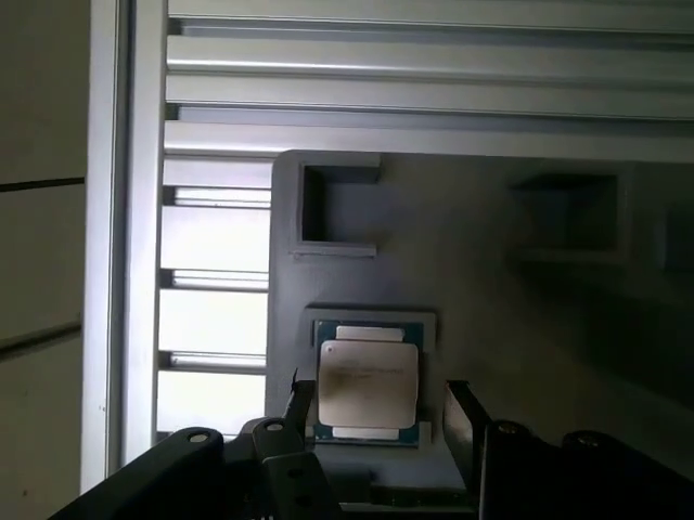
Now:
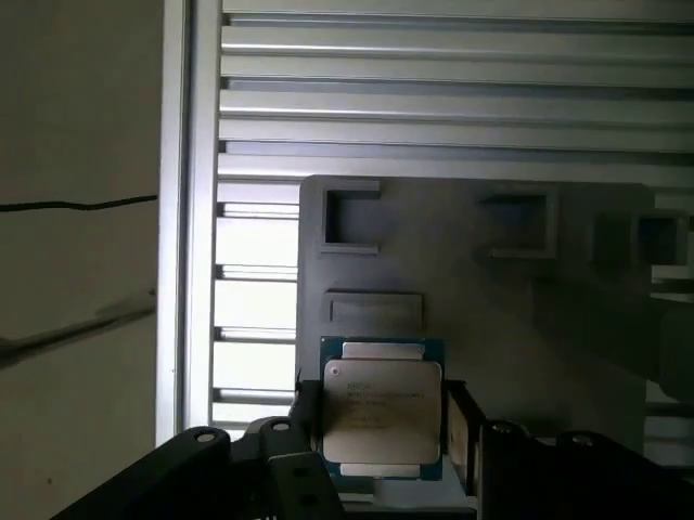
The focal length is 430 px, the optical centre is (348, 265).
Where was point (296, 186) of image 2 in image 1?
[268, 165]
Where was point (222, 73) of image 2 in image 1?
[171, 13]
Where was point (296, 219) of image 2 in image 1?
[268, 209]
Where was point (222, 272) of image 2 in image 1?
[172, 278]
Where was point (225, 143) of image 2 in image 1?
[175, 107]
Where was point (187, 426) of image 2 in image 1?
hidden
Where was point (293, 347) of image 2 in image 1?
[262, 377]
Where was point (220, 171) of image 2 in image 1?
[169, 145]
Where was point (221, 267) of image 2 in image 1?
[171, 271]
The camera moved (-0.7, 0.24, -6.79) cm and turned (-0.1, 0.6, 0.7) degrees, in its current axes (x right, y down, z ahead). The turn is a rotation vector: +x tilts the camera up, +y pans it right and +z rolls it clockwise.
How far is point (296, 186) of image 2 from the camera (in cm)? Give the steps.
In image 1: (268, 165)
Lens distortion: small
Corrected for the turn = (268, 165) rotated by (0.1, -0.6, -0.7) degrees = (262, 165)
Shift in x = 262 - 296 = -34 px
Pixels from centre = 262 - 348 = -86 px
Depth = (focal length * move right - pixels from centre * move ahead) / shift = (430 * (-0.7) - (-86) * (-6.79)) / (-34) = (-301 - 583.94) / (-34) = -884.94 / (-34) = 26.0 cm
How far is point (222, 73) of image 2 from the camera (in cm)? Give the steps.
In image 1: (171, 13)
Lens distortion: small
Corrected for the turn = (171, 13) rotated by (0.1, -0.6, -0.7) degrees = (162, 13)
Shift in x = 162 - 222 = -60 px
Pixels from centre = 162 - 348 = -186 px
Depth = (focal length * move right - pixels from centre * move ahead) / shift = (430 * (-0.7) - (-186) * (-6.79)) / (-60) = (-301 - 1262.94) / (-60) = -1563.94 / (-60) = 26.1 cm
